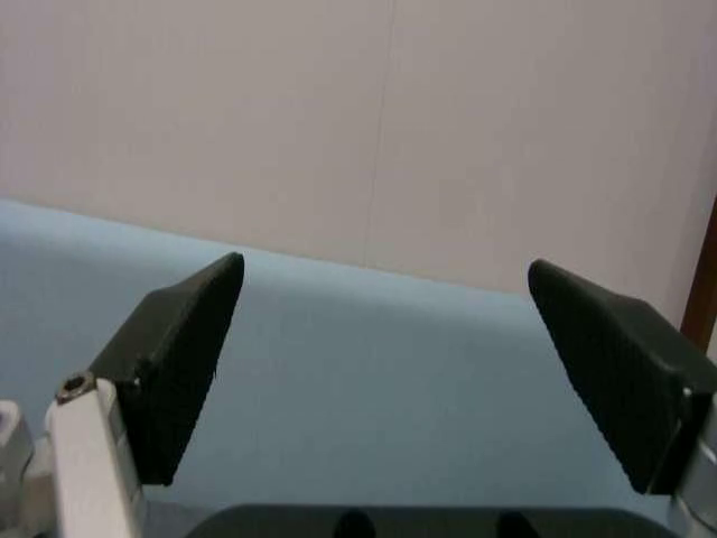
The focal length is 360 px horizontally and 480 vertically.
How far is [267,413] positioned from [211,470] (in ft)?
0.48

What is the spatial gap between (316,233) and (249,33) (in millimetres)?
299

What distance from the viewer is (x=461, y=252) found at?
74.6 cm

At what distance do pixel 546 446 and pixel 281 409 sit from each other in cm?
52.7

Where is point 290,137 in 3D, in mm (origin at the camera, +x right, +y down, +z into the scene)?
(-123, -190, 688)

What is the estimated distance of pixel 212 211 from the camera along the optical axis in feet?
2.32

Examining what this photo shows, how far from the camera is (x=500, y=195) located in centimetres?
73.2

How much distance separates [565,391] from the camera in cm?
70.1

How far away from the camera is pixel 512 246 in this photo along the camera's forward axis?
750 millimetres

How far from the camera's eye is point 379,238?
0.73 m

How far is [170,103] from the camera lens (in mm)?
667

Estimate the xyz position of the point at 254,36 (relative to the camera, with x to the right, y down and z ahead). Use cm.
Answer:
(-18.2, -31.9, 65.6)

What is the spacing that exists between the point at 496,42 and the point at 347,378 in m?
0.56

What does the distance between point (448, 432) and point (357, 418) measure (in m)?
0.18

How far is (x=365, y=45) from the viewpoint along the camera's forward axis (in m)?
0.67

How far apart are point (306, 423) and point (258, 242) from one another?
0.28 metres

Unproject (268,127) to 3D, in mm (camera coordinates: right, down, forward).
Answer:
(-164, -203, 683)

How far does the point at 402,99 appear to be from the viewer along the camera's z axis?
0.69 meters
